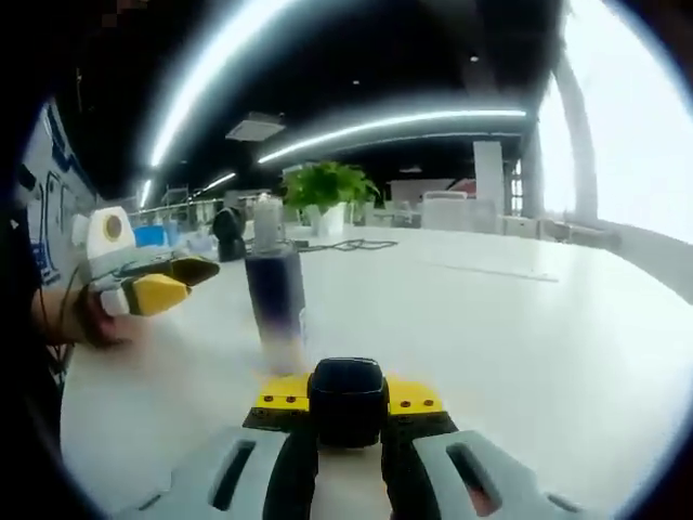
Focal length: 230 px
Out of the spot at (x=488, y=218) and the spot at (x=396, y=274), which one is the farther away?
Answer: the spot at (x=488, y=218)
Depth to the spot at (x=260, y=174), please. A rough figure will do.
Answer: around 4.7 m
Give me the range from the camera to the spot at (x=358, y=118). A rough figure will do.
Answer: around 3.6 m
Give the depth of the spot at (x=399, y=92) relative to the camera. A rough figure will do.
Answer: around 2.7 m
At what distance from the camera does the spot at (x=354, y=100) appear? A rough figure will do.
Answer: around 2.9 m
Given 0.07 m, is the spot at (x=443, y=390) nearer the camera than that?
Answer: no
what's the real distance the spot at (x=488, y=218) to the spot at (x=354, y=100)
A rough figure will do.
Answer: around 3.1 m
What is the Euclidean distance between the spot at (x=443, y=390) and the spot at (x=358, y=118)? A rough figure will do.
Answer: around 4.4 m
